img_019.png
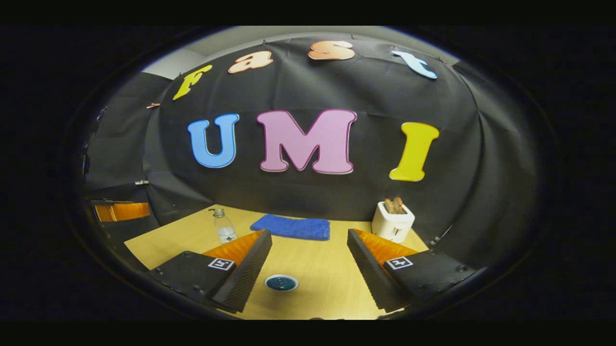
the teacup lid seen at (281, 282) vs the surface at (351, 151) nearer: The teacup lid seen at (281, 282)
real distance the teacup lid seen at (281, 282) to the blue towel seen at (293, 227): 35.0 cm
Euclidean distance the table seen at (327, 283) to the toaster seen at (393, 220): 33.3 cm
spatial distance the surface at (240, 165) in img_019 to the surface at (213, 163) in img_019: 17.2 cm
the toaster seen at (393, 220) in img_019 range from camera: 44.1 cm
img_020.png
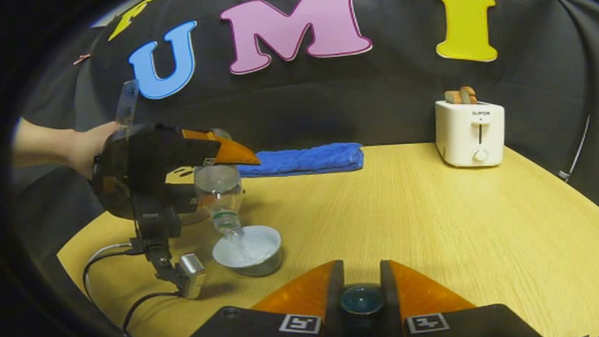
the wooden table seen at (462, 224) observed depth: 21.6 cm
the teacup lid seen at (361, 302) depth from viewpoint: 9.1 cm
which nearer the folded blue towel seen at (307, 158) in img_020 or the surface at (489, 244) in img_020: The surface at (489, 244) in img_020
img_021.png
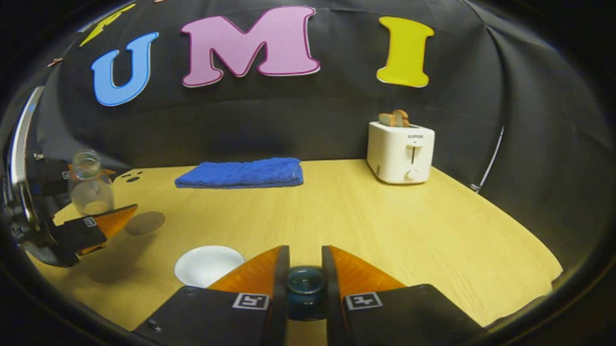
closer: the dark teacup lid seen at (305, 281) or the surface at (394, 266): The dark teacup lid seen at (305, 281)
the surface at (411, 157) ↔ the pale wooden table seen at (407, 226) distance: 19.4 cm
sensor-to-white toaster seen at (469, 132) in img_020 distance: 32.6 cm
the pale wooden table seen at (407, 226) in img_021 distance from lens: 28.3 cm
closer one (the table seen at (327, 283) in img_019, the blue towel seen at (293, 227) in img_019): The table
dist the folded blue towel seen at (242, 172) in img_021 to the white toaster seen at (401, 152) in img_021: 39.3 cm
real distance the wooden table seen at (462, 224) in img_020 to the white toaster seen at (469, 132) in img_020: 23.0 cm
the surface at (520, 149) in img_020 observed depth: 41.6 cm
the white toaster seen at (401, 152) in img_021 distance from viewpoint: 39.6 cm
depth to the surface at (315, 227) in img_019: 65.8 cm
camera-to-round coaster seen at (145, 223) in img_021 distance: 27.7 cm
